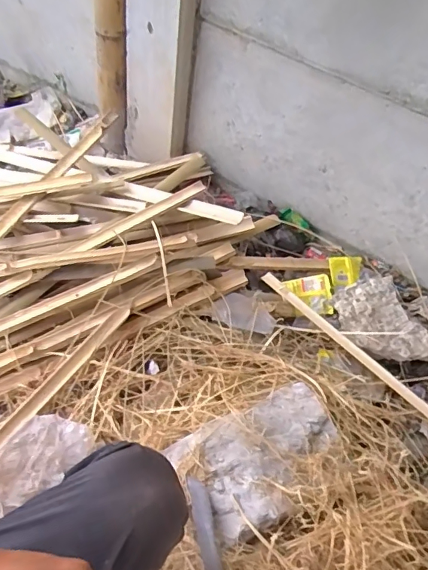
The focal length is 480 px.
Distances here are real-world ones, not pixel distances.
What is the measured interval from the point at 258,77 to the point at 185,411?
0.785m

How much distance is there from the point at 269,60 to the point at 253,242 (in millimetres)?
429

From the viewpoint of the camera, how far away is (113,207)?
1.126 metres

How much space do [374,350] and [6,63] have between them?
1430mm

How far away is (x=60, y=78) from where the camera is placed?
4.719 ft

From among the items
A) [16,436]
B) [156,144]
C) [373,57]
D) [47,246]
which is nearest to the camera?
[16,436]

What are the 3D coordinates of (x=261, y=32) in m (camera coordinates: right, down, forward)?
(0.104, -0.557, 1.066)

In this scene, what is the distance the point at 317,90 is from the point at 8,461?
3.233 ft

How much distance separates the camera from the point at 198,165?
1.261 meters

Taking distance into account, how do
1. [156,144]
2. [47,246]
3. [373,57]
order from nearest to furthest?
[373,57], [47,246], [156,144]

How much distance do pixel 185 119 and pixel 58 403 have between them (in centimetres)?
83.1

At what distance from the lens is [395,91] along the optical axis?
38.45 inches

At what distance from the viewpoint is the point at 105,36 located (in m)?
1.182

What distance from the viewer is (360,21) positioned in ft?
3.158

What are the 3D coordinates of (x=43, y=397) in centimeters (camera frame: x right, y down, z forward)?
(-32.4, 21.4, 88.8)

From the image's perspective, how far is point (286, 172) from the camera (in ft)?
4.060

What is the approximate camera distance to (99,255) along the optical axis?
1028 millimetres

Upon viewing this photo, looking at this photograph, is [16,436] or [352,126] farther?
[352,126]

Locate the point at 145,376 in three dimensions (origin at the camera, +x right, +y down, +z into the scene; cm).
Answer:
(-13.6, 18.2, 94.0)

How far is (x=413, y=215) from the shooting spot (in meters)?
1.113

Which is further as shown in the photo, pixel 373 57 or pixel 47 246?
pixel 47 246

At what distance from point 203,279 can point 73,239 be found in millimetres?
312

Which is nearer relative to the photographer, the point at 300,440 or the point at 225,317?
the point at 300,440
